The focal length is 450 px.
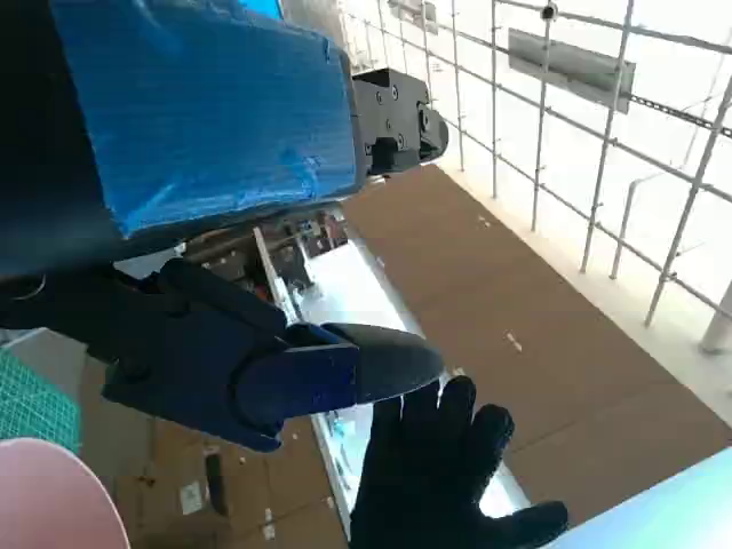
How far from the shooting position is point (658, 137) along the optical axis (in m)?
2.314

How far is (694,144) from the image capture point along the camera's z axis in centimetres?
214.9

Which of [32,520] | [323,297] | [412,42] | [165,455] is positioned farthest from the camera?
[412,42]

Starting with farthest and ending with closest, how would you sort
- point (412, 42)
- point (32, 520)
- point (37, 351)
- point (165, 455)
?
point (412, 42)
point (165, 455)
point (37, 351)
point (32, 520)

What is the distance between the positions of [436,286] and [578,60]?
1536 mm

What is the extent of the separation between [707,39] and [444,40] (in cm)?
224.5

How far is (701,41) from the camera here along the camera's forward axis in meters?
1.937

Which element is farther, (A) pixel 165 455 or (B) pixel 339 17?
(B) pixel 339 17

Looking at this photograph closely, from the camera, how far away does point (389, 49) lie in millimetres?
4569

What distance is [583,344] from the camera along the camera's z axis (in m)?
2.113

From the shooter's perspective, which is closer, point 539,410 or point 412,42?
point 539,410

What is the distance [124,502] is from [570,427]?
1.959 metres

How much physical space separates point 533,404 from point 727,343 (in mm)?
1121

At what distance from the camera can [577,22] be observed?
249.0cm

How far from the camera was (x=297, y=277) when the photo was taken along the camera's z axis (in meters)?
3.030

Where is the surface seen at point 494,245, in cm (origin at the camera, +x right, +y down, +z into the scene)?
(79.3, -19.5, 273.4)

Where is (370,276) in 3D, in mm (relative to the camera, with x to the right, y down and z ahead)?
(36, -7, 2976)

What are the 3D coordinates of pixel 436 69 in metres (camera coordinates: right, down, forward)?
(0.649, -1.880, 4.031)

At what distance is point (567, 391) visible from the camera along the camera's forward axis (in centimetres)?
196.4

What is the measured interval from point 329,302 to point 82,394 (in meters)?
1.428

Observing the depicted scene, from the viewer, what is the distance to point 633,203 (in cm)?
260.1

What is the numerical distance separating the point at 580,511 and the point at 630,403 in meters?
0.527

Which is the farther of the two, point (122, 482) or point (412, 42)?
point (412, 42)
